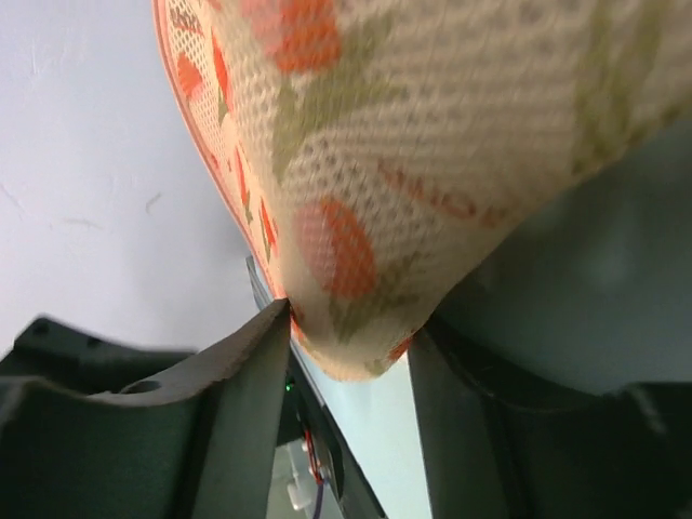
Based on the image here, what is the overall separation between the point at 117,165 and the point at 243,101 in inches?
21.40

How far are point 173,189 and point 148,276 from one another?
13.7 centimetres

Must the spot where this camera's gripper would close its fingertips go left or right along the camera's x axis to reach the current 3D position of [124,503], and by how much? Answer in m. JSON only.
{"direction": "left", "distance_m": 0.026}

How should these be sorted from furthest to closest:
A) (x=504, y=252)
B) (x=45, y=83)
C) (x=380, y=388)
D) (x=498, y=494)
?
1. (x=45, y=83)
2. (x=380, y=388)
3. (x=504, y=252)
4. (x=498, y=494)

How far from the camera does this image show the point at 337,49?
0.079 meters

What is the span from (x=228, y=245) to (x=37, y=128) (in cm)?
28.1

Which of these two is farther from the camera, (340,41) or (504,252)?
(504,252)

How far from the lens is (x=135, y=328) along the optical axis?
25.57 inches

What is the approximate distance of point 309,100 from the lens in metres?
0.088

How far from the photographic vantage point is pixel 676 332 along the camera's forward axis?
0.071 metres

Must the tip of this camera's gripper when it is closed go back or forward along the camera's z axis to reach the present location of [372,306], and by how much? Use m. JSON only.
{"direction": "back", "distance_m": 0.038}

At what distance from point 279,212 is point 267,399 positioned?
5.2 cm

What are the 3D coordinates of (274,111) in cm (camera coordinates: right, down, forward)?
(-1.6, -3.2, 9.6)

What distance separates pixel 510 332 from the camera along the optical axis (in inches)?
4.38

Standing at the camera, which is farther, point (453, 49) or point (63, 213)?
point (63, 213)

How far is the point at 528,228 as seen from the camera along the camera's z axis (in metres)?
0.096

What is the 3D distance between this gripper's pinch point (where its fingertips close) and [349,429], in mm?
210

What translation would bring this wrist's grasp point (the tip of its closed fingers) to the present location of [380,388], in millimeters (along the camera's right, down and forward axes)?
(20, 56, 78)

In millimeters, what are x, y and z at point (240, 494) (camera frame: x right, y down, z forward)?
(-23, 52, 90)

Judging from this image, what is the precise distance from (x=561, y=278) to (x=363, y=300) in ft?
0.155

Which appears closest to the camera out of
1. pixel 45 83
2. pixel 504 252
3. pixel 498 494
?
pixel 498 494

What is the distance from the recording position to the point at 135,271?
620 millimetres

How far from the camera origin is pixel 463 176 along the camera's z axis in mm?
79

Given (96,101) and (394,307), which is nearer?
(394,307)

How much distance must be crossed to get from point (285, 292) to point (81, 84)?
1.742 ft

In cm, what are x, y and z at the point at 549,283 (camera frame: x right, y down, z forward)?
(4.6, 0.7, 9.4)

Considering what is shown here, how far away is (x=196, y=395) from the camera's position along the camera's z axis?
0.068 metres
